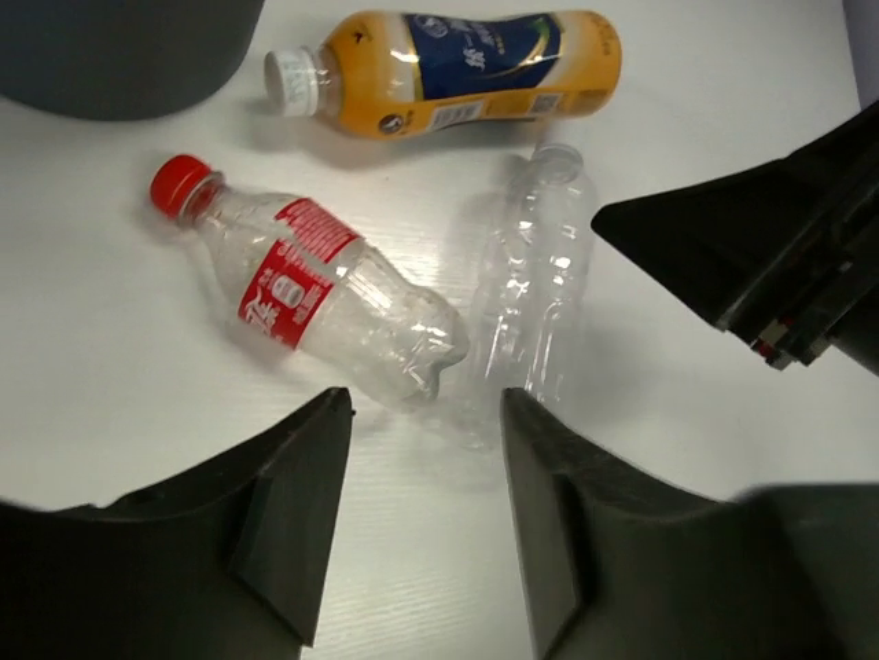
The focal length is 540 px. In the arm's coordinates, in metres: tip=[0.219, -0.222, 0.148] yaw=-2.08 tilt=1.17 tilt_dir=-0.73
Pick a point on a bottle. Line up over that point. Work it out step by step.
Bottle: pixel (392, 74)
Where the gripper would land: (308, 427)
Error right in the picture ≈ 0.017 m
Error up in the picture ≈ 0.163 m
Picture right, in the arm's axes = (cos(yaw), sin(yaw)) = (cos(-2.08), sin(-2.08)) = (-0.487, -0.873)
Picture up, in the arm's axes = (-sin(yaw), cos(yaw)) = (0.873, -0.487)
Move = error right × picture right + error up × picture up = 0.017 × (-0.487, -0.873) + 0.163 × (0.873, -0.487) = (0.134, -0.094) m
New position = tip + move = (0.219, -0.222) + (0.134, -0.094) = (0.353, -0.316) m
Length of the move = √(0.134² + (-0.094)²) = 0.164 m
Lined up to begin with (within 0.02 m)? 0.164 ≥ 0.02, so no
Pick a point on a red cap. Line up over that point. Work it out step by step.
Red cap: pixel (179, 178)
Where the gripper would land: (308, 427)
Error right in the picture ≈ -0.070 m
Error up in the picture ≈ 0.102 m
Picture right, in the arm's axes = (cos(yaw), sin(yaw)) = (cos(-2.08), sin(-2.08)) = (-0.487, -0.873)
Picture up, in the arm's axes = (-sin(yaw), cos(yaw)) = (0.873, -0.487)
Move = error right × picture right + error up × picture up = -0.070 × (-0.487, -0.873) + 0.102 × (0.873, -0.487) = (0.123, 0.011) m
New position = tip + move = (0.219, -0.222) + (0.123, 0.011) = (0.342, -0.211) m
Length of the move = √(0.123² + 0.011²) = 0.123 m
Lined up to begin with (within 0.02 m)? 0.123 ≥ 0.02, so no
